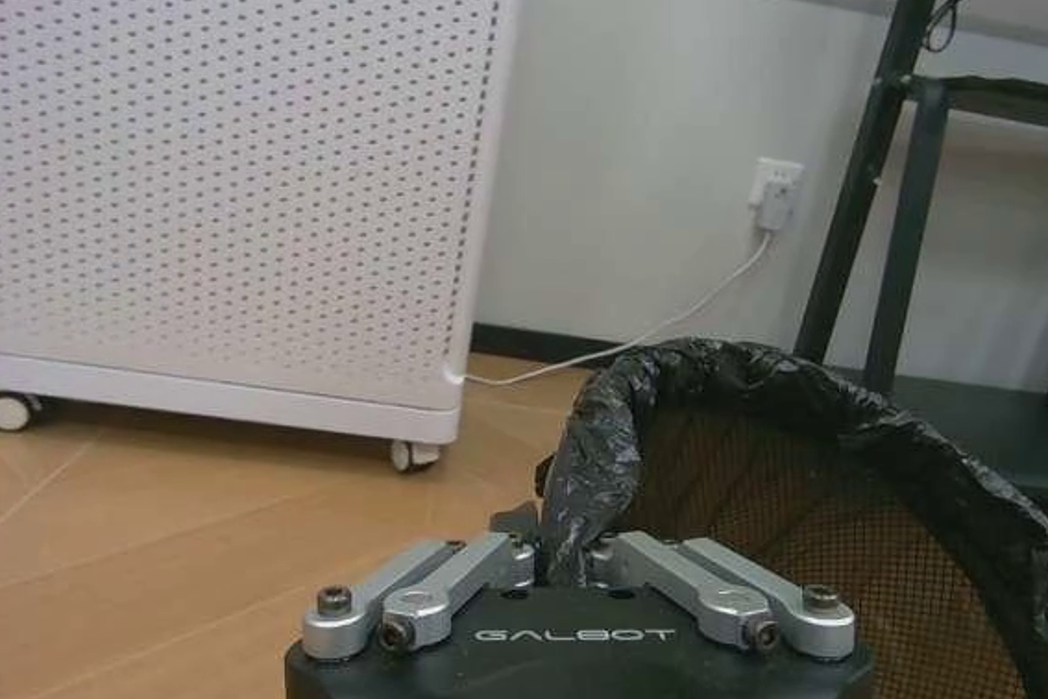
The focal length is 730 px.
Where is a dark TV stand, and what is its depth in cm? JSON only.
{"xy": [1039, 439], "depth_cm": 115.8}
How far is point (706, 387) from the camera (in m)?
0.267
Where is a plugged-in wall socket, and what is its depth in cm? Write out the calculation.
Location: (777, 176)
Edges: (766, 227), (782, 161)
Size in pixels = √((782 − 766)² + (227 − 161)²) = 68 px
True size ≈ 12.2 cm
Depth = focal length × true size ÷ size in pixels = 730 × 12.2 ÷ 68 = 131.0 cm
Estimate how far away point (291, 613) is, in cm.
63.2
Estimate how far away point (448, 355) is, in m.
0.829
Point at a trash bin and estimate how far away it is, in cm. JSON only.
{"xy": [740, 444], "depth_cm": 27.8}
